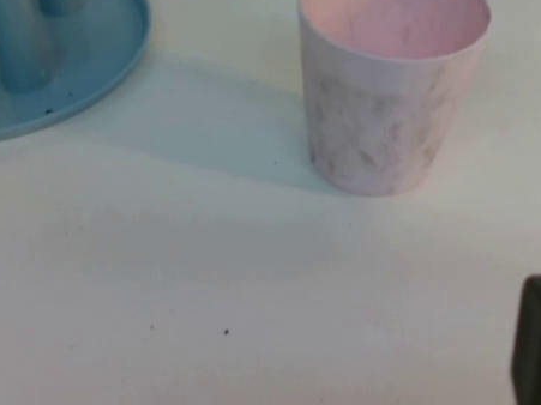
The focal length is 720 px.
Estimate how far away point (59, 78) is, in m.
0.403
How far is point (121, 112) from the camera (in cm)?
38.4
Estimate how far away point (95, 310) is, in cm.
29.0
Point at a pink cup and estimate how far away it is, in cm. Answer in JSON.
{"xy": [395, 28], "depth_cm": 33.7}
